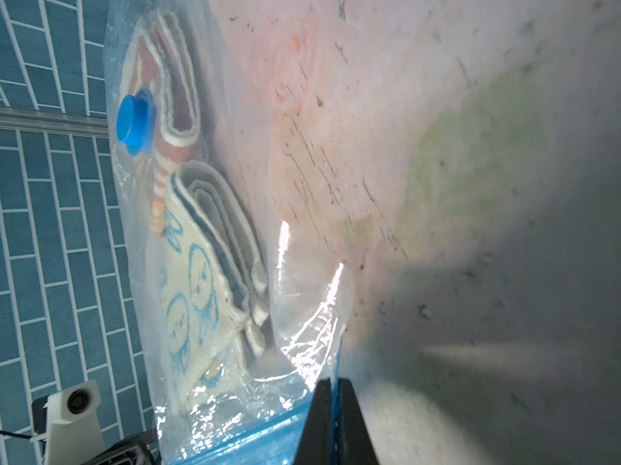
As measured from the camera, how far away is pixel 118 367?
640 millimetres

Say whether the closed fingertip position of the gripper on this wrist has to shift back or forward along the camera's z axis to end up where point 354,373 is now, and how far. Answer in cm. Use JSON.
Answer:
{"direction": "forward", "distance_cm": 1.9}

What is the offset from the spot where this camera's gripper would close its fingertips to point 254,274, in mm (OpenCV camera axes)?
(-39, -31, 58)

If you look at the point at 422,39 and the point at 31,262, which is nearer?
the point at 422,39

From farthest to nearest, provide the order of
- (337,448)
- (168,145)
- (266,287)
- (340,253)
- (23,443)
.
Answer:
(23,443) > (168,145) > (266,287) > (340,253) > (337,448)

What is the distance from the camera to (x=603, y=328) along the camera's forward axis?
0.051 meters

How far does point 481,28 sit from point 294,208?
93 mm

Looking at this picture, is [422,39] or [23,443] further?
[23,443]

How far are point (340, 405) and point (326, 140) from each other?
0.092 meters

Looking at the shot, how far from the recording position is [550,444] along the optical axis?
5.9cm

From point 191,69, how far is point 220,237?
0.122 metres

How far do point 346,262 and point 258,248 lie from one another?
0.063m

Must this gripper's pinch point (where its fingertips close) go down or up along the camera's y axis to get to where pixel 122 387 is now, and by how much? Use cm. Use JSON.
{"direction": "down", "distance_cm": 28.8}

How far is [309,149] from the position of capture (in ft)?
0.396

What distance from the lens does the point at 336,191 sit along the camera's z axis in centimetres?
11.0

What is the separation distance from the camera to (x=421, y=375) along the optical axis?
8.6 cm

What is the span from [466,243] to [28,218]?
2.757 feet

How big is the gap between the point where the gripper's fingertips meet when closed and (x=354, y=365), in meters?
0.022

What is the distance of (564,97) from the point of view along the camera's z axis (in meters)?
0.053

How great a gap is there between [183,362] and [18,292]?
2.077ft

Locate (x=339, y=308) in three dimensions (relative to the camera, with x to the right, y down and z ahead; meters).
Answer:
(0.013, 0.032, 0.115)

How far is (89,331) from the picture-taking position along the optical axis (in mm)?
626

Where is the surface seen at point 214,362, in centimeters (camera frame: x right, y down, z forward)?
(-6.0, 7.8, 16.9)

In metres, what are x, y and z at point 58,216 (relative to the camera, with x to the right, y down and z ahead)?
(-0.566, -0.032, 0.635)

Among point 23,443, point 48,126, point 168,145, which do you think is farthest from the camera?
point 48,126

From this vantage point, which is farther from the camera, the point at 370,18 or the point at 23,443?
the point at 23,443

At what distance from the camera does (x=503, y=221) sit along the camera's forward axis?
64 millimetres
